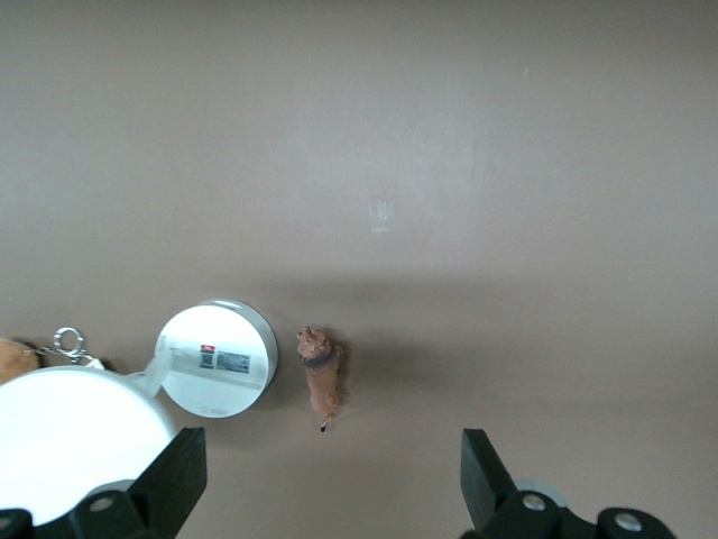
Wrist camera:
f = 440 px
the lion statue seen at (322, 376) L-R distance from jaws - 2.8 centimetres to the left
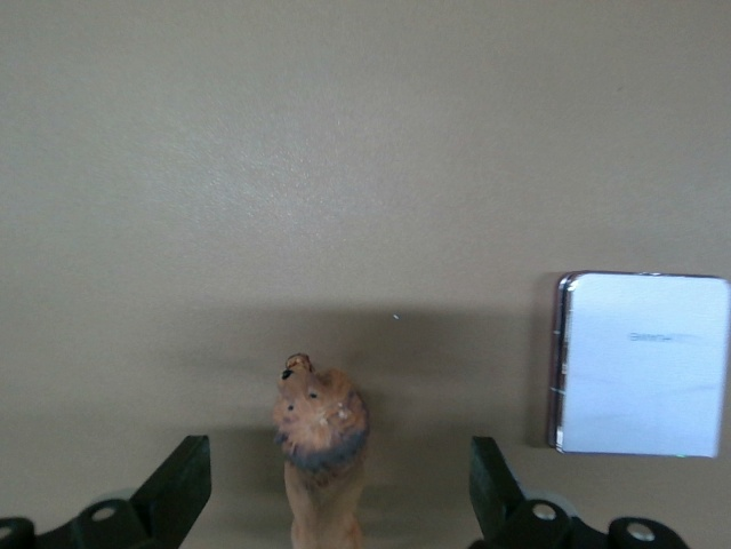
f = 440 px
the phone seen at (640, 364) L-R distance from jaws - 13.4 centimetres to the right
